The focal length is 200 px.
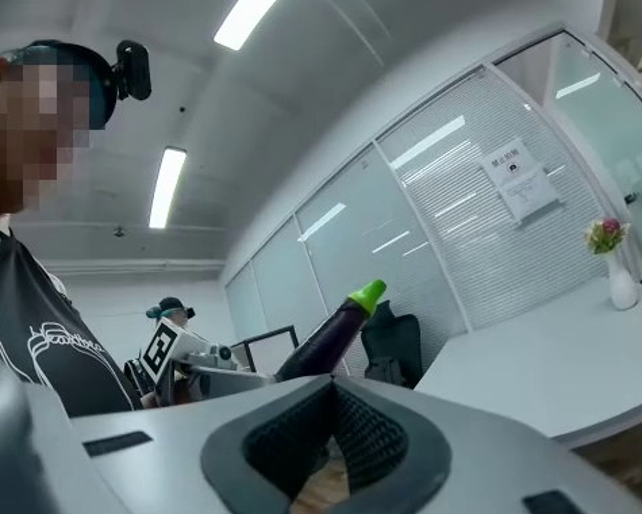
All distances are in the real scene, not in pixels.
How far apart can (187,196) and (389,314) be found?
11.561ft

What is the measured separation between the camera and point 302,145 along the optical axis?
92.17 inches

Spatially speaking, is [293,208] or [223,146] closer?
[293,208]

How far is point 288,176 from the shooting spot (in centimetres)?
247.8

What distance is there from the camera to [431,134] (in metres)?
1.330

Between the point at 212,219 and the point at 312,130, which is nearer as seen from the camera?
the point at 312,130

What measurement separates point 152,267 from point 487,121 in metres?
4.386

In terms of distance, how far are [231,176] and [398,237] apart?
9.245ft

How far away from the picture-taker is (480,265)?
3.571ft

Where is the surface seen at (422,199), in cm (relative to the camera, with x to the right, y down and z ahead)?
(73.5, -43.6, 138.2)

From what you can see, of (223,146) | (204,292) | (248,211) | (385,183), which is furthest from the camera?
(204,292)

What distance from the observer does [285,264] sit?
2434 mm

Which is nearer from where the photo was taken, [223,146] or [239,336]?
[223,146]

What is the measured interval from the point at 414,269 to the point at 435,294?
23.7cm

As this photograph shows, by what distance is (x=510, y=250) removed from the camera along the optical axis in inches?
37.92

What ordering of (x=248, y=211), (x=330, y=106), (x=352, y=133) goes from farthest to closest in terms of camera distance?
(x=248, y=211)
(x=330, y=106)
(x=352, y=133)

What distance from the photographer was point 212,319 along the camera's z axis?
333.3cm

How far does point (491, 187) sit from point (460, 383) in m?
1.206

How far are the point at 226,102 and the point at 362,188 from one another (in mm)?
2005

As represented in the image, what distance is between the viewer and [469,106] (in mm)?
1120

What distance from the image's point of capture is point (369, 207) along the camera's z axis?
5.540 feet

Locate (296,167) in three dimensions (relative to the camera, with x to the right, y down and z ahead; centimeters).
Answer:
(-29.9, -107.7, 238.0)

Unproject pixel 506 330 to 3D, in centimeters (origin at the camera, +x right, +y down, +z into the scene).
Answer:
(97.4, 37.0, 78.6)
